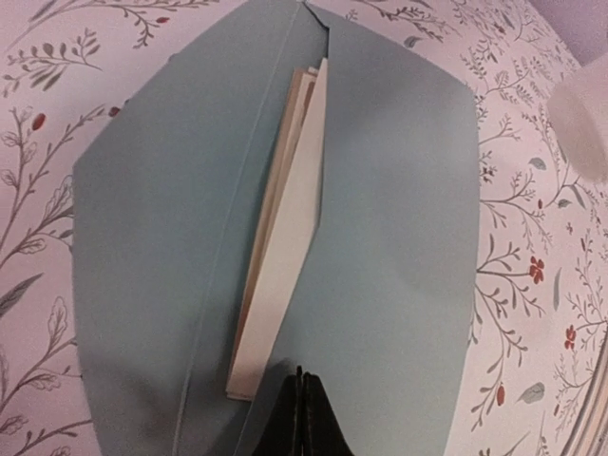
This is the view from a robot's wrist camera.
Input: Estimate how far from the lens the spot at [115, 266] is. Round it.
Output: around 9 cm
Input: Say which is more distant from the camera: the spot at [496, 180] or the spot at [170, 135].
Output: the spot at [496, 180]
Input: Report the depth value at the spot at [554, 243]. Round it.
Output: around 17 cm
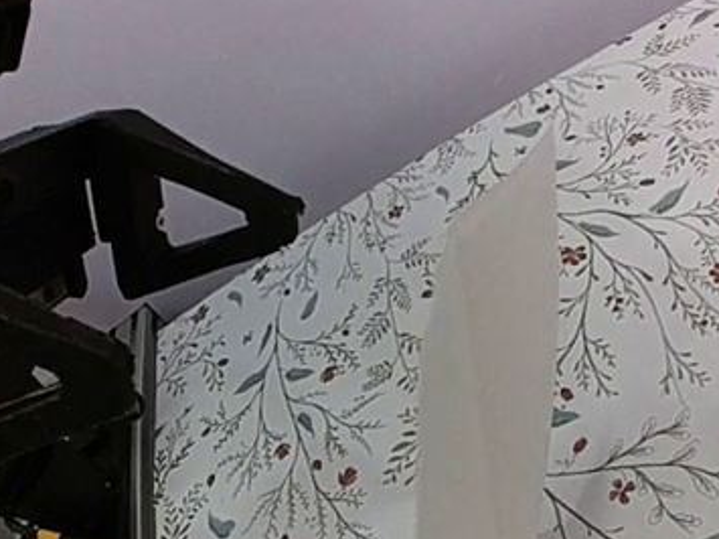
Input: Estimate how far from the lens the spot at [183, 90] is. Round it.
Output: around 53 cm
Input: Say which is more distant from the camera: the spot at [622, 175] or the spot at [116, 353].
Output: the spot at [622, 175]
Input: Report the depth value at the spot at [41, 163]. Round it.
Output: around 20 cm
